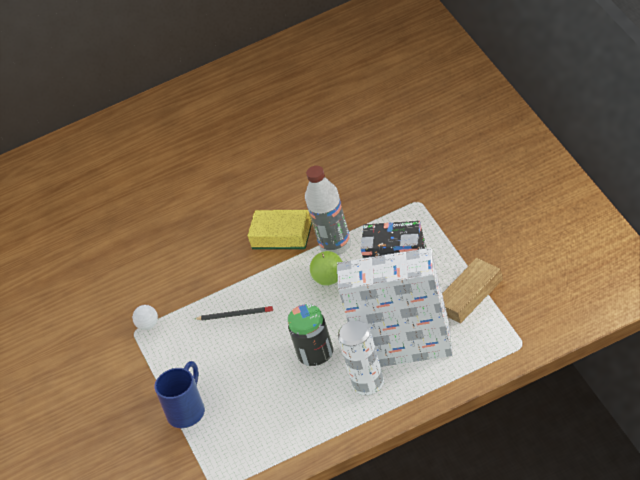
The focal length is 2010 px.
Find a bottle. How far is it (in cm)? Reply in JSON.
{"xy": [326, 212], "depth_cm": 348.8}
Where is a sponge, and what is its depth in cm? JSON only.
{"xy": [279, 229], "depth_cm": 358.7}
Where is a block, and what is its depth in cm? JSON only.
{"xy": [470, 289], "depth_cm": 340.3}
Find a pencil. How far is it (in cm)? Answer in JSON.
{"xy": [235, 313], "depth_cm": 350.3}
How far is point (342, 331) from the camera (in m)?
3.249
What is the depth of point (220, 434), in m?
3.328
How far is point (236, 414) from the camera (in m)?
3.351
